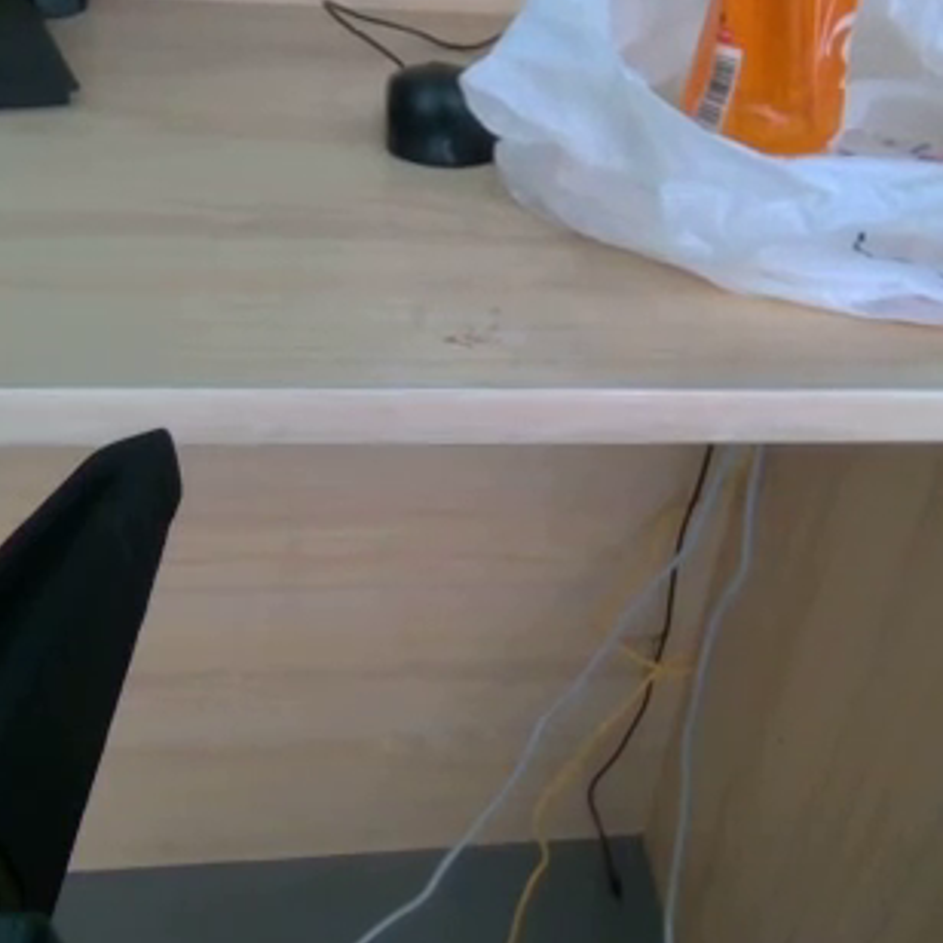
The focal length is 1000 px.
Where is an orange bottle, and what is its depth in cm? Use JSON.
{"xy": [763, 99], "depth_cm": 41.0}
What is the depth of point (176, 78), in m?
0.500
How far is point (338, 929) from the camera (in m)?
1.133
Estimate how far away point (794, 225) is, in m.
0.302
